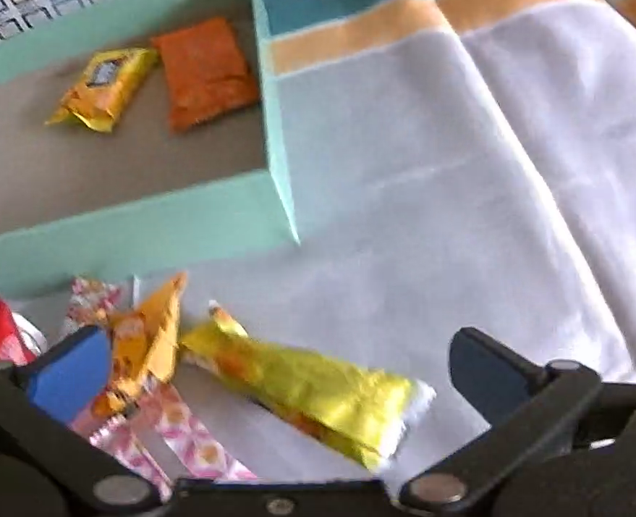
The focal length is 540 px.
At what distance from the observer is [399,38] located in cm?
35.6

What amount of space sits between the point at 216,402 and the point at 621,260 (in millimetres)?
209

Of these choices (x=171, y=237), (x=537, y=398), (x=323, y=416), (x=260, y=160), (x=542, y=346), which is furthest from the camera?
(x=260, y=160)

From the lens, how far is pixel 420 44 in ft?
1.135

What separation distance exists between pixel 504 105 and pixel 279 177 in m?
0.152

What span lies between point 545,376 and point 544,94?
27.1 centimetres

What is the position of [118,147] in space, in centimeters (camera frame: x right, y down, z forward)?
(-13.9, -7.6, 35.0)

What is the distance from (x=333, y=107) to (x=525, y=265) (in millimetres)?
161

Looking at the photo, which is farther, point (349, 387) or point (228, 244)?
point (228, 244)

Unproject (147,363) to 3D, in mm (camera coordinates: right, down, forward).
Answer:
(-74, 47, 224)

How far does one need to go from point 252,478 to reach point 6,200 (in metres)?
0.274

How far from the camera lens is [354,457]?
194 millimetres

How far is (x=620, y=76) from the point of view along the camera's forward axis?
0.310 meters

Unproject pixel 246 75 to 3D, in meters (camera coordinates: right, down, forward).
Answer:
(-0.047, -0.120, 0.338)

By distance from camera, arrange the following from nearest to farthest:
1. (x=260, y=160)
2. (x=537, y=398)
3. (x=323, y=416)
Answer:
(x=537, y=398), (x=323, y=416), (x=260, y=160)

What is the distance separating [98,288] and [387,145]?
0.603 ft

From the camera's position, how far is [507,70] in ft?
1.062

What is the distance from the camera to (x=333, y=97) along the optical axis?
0.341 m

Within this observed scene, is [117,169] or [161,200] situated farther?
[117,169]

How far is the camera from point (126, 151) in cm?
34.5

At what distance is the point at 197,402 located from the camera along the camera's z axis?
242 mm

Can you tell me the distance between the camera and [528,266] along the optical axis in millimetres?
248

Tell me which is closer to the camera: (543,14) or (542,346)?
(542,346)
